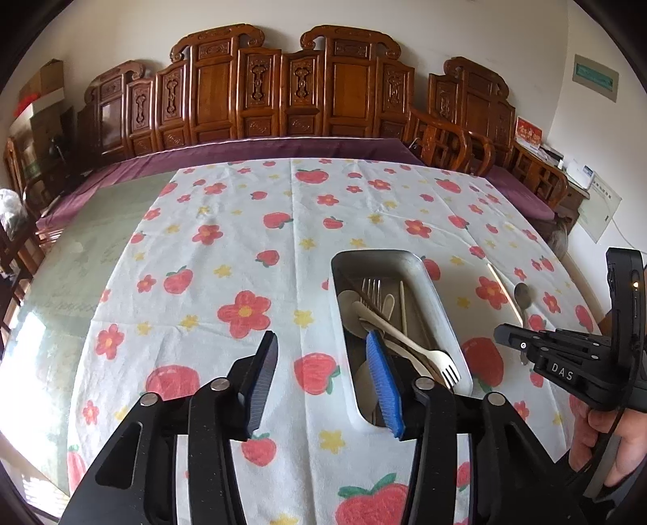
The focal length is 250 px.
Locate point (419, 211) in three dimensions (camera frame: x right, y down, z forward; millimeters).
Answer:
(208, -137, 495)

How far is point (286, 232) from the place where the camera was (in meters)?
0.413

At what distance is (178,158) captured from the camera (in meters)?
0.928

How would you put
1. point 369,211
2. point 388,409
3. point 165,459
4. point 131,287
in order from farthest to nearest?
point 369,211
point 131,287
point 388,409
point 165,459

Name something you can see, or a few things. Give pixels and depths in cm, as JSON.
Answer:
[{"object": "white plastic fork", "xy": [421, 350], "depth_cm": 25.2}]

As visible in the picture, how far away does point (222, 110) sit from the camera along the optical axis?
100.0cm

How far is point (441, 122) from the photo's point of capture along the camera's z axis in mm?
813

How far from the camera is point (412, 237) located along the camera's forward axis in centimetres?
42.7

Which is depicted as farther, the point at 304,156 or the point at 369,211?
the point at 304,156

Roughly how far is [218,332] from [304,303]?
11.6cm

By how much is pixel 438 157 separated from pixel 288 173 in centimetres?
72.0

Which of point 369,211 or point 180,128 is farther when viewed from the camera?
point 180,128

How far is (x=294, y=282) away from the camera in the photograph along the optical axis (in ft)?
1.120

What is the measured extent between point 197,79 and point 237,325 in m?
1.341

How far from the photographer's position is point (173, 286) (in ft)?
1.052

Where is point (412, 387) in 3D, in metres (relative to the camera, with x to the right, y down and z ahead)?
(0.032, 0.040, 0.078)

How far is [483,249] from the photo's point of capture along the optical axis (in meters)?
0.426

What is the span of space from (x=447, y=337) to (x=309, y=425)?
0.176m
